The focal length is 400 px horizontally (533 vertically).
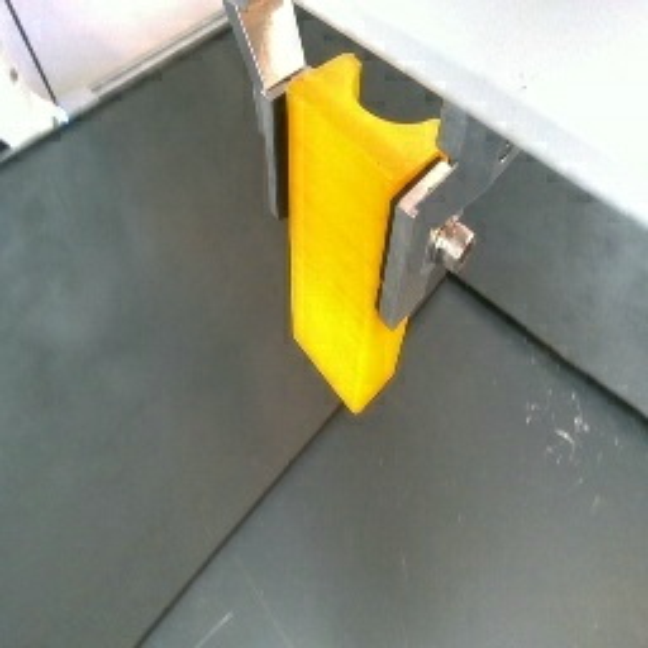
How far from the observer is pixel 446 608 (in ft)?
0.792

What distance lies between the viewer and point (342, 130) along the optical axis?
0.118 m

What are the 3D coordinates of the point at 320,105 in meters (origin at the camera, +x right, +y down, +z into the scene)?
(0.001, -0.052, 0.124)

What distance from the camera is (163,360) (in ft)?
0.804

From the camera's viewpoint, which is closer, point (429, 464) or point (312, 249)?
point (312, 249)

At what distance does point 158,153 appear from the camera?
0.244 metres

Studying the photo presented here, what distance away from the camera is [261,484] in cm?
27.5

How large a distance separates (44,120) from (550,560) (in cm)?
48.7

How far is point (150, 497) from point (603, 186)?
0.820ft

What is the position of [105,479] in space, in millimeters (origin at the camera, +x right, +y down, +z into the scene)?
(-124, 67, 230)

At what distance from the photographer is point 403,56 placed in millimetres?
84

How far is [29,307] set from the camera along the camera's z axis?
0.698 feet

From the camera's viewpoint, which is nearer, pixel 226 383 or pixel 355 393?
pixel 355 393

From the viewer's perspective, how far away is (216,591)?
0.256m

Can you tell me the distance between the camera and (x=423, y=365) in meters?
0.324

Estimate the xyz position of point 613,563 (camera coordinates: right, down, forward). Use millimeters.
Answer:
(186, 111, 246)

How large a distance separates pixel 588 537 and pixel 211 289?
0.894 feet

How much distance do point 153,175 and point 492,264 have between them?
26.9 centimetres

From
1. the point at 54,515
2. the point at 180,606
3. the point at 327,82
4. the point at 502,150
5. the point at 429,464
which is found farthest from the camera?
the point at 429,464

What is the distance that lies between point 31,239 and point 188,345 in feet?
0.310

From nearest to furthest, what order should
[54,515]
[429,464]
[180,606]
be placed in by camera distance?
1. [54,515]
2. [180,606]
3. [429,464]

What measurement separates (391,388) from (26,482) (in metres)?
0.242
